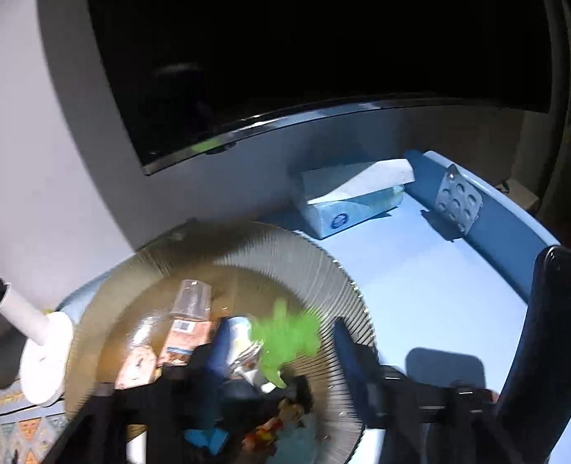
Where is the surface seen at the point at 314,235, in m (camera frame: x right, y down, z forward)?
(0.037, 0.005, 0.322)

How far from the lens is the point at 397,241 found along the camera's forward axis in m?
0.30

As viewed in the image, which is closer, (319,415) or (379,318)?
(319,415)

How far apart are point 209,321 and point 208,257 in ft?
0.22

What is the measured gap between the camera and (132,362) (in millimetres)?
185

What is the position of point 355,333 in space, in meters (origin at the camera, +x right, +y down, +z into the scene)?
(0.047, 0.066, 0.155)

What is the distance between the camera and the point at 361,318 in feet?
0.50

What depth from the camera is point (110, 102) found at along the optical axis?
0.648ft

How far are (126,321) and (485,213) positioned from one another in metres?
0.42

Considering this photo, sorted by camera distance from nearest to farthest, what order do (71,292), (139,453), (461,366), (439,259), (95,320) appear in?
(139,453) → (461,366) → (95,320) → (439,259) → (71,292)

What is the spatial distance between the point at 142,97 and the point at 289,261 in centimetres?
18.3

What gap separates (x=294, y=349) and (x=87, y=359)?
0.670ft

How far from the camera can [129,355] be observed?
0.669ft

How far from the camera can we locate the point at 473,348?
0.18 meters

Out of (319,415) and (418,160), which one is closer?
(319,415)

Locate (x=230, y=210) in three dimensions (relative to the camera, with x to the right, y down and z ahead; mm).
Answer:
(-76, -30, 344)

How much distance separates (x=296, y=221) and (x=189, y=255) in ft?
0.51

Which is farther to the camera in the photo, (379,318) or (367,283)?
(367,283)

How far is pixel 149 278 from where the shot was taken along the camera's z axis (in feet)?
0.79

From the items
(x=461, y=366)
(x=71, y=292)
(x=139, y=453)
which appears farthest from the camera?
(x=71, y=292)

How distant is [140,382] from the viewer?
0.565 feet

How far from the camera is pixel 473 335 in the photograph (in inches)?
7.38

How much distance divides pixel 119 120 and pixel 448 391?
0.33 m
